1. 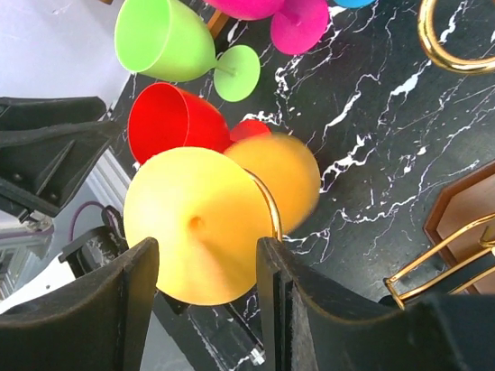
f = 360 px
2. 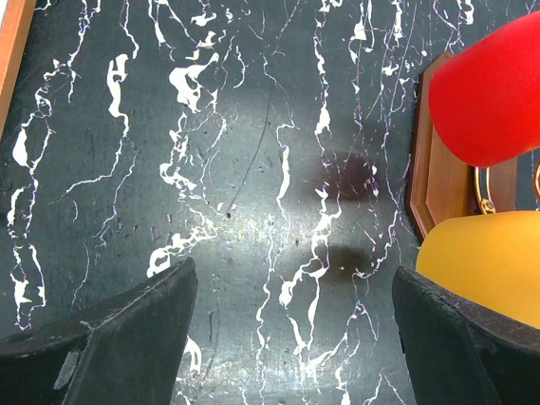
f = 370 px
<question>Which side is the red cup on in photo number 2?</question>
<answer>right</answer>
